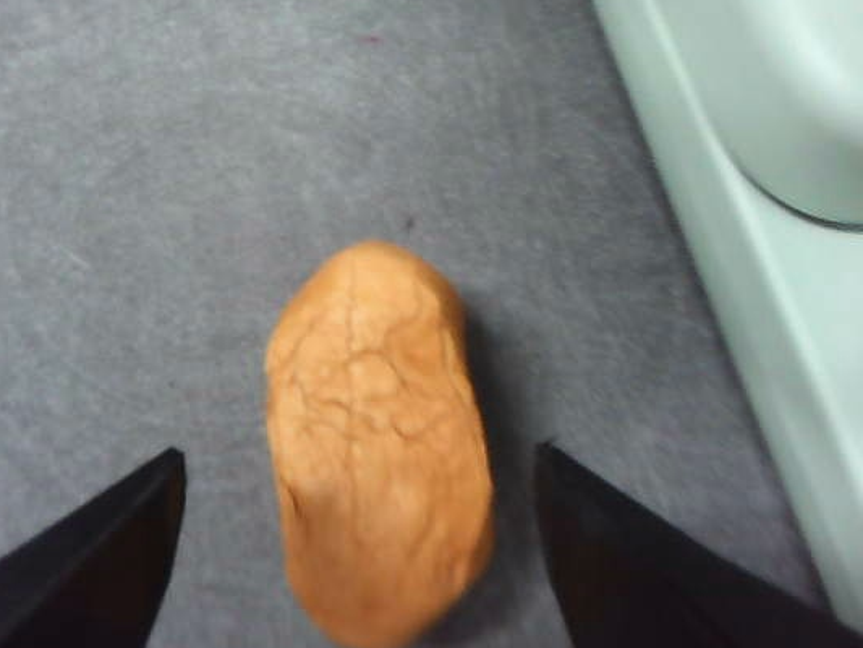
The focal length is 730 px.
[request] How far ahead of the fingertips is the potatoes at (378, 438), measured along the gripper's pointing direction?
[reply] Around 28 millimetres.
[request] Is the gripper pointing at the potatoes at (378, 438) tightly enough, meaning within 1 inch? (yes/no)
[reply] Yes.
